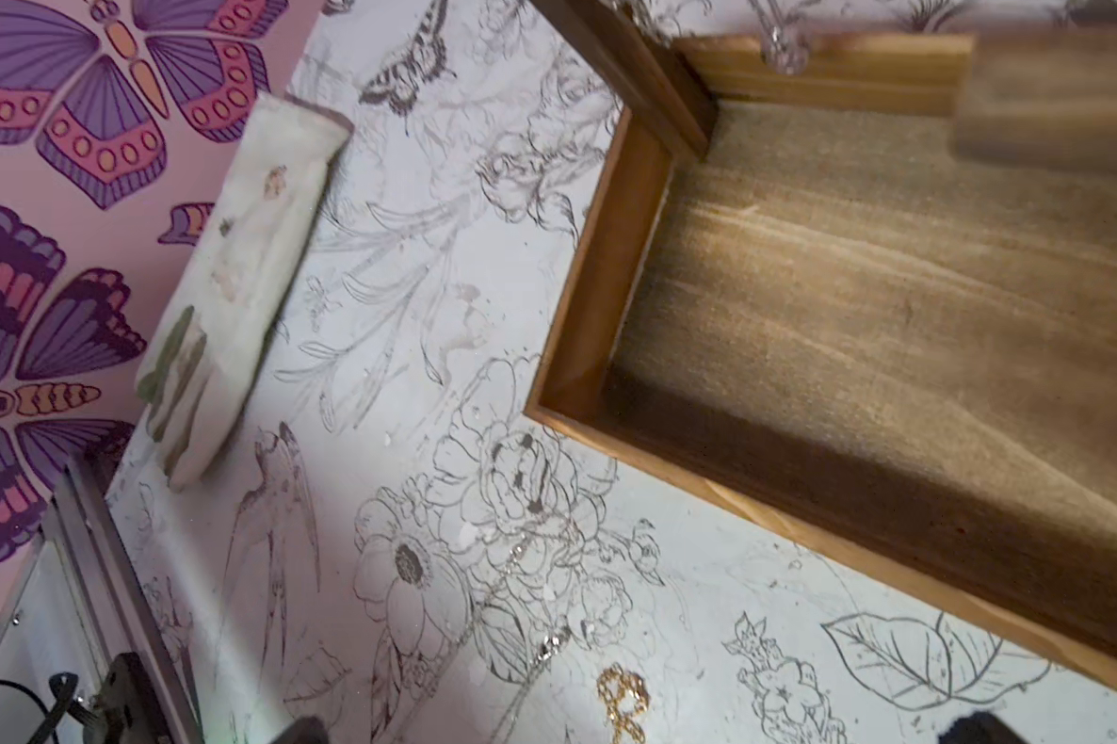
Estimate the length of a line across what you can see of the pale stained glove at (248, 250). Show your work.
Actual size: about 25.1 cm
Opposite edges: (160, 461), (308, 108)
Size in pixels = sqrt((308 - 160)^2 + (461 - 108)^2) = 383 px
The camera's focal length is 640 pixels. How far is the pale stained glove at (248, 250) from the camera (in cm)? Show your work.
Distance from the camera = focal length * actual size / size in pixels = 640 * 25.1 / 383 = 41.9 cm
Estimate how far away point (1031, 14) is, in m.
0.21
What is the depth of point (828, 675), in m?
0.21
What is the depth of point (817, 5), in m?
0.26
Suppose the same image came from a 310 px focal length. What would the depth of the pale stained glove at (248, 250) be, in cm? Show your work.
Distance from the camera = focal length * actual size / size in pixels = 310 * 25.1 / 383 = 20.3 cm
